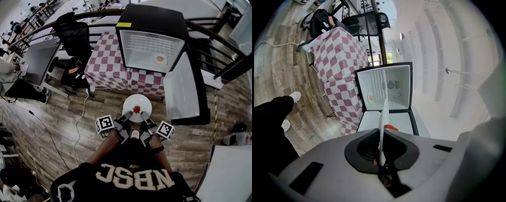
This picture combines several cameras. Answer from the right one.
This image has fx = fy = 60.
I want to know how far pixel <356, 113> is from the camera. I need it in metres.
approximately 0.509 m
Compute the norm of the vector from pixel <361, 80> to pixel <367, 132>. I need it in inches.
approximately 19.5 in
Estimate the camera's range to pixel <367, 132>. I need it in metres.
approximately 0.086 m
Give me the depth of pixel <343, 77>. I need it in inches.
approximately 15.0 in
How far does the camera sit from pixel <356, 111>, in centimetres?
approximately 50.2 cm
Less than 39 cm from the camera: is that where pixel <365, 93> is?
no
